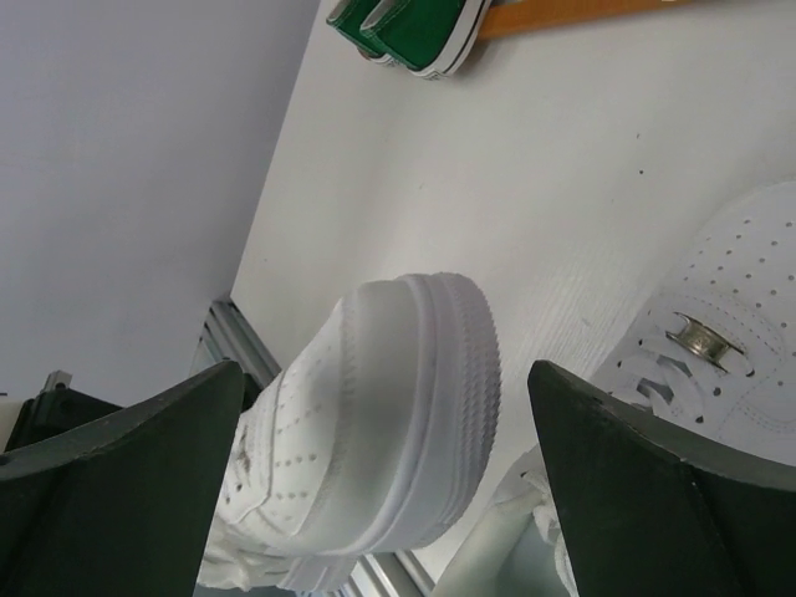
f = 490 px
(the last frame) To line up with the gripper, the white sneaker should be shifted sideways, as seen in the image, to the left.
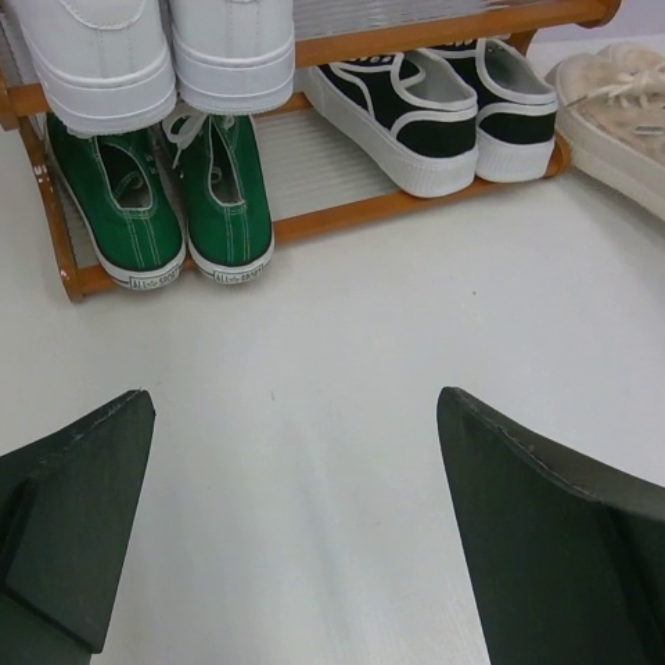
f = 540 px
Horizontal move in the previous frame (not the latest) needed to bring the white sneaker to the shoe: left.
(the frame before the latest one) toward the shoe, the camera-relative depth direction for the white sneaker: farther
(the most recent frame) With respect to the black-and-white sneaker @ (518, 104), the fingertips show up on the left side of the frame.
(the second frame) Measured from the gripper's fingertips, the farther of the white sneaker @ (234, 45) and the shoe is the shoe.
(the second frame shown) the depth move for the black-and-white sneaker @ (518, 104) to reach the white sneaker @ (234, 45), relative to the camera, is closer
